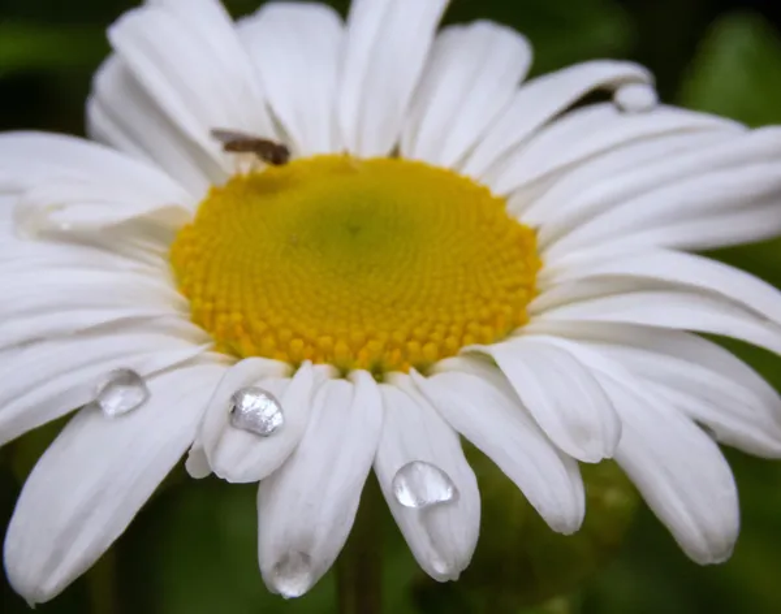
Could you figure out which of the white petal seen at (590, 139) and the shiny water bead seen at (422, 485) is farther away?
The white petal
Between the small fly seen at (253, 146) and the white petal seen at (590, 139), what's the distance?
About 2.2 centimetres
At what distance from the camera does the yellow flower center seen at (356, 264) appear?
About 11.3 centimetres
